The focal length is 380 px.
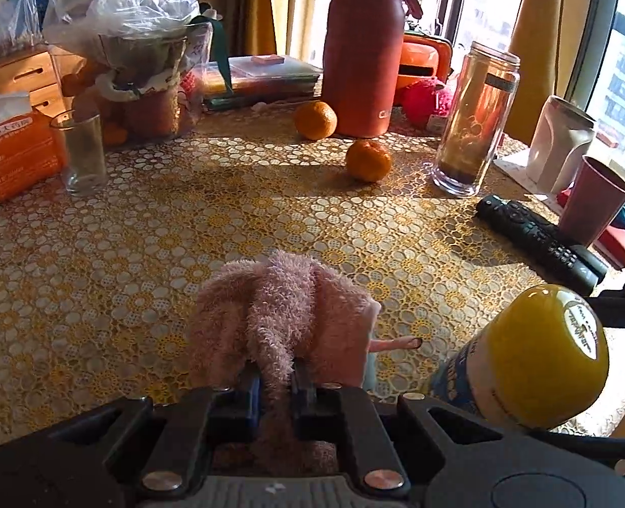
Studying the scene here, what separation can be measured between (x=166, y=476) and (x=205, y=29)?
45.2cm

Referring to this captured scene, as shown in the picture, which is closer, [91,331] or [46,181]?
[91,331]

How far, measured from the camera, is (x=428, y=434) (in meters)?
0.070

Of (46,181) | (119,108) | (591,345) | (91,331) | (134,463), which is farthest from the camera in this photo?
(119,108)

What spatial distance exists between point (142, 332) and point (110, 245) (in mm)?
99

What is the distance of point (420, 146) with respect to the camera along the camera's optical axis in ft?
1.690

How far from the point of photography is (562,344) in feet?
0.388

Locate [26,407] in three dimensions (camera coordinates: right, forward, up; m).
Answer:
(-0.171, 0.166, -0.091)

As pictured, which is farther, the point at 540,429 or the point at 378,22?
the point at 378,22

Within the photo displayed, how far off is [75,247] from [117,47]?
0.711 ft

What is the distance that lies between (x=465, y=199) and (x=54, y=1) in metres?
0.504

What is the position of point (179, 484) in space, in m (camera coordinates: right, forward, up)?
(-0.022, 0.052, -0.039)

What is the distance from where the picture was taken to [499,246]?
0.359 metres

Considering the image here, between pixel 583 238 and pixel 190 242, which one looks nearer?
pixel 190 242

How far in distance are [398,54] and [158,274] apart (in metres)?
0.399

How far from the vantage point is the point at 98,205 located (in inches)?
12.55

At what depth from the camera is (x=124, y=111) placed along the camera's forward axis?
1.281 ft

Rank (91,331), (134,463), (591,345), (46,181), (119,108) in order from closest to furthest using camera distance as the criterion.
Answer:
(134,463) < (591,345) < (91,331) < (46,181) < (119,108)

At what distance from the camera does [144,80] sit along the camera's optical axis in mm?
377

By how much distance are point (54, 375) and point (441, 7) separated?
301.7cm

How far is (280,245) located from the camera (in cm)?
30.9

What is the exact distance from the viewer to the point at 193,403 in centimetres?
8.3

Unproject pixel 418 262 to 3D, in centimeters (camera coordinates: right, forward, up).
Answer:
(9.2, 31.9, -0.7)
